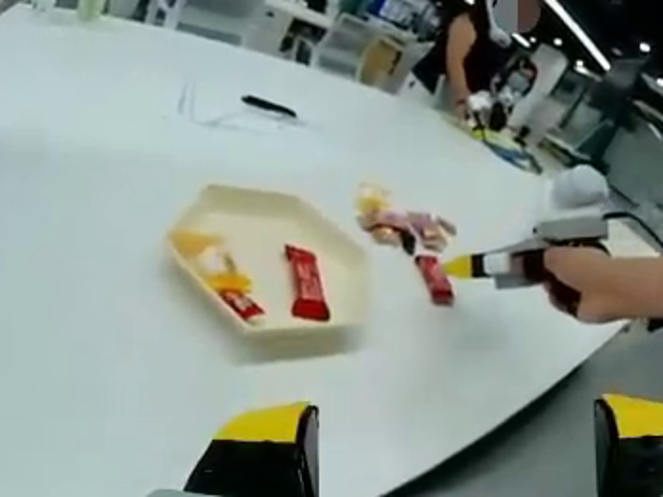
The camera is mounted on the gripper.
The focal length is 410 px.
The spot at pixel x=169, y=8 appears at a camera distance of 159 cm.
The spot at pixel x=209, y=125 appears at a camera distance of 61 cm.
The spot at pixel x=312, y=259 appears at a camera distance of 43 cm.
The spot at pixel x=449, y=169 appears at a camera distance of 98 cm.
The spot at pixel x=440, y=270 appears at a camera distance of 52 cm.
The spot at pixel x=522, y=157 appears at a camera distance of 161 cm.
